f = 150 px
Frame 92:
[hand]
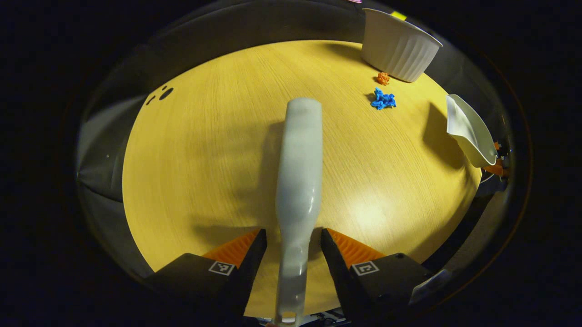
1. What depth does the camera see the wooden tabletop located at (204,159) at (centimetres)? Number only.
15.6
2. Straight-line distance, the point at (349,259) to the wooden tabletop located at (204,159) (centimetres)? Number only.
18.7
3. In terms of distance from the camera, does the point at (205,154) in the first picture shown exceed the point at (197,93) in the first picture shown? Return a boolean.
false
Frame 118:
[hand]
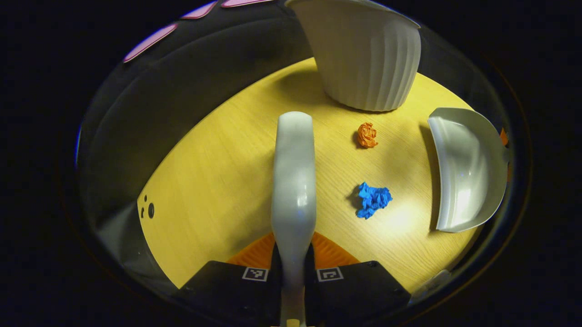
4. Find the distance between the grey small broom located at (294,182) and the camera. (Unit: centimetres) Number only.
10.2
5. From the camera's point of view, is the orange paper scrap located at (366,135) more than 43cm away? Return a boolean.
false
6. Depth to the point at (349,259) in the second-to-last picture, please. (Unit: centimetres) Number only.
7.5
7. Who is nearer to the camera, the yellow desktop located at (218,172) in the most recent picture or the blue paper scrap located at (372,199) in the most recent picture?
blue paper scrap
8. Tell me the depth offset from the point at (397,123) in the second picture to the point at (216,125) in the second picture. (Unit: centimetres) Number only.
7.7
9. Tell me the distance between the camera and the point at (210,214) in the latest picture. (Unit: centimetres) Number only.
19.3
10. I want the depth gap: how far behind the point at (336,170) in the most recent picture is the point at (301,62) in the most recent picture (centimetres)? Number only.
14.4
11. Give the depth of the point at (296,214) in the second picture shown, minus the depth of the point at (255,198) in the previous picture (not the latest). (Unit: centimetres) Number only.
-4.9
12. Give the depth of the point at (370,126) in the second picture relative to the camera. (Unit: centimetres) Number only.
18.0
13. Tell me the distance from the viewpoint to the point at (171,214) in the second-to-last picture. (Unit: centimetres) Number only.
13.0
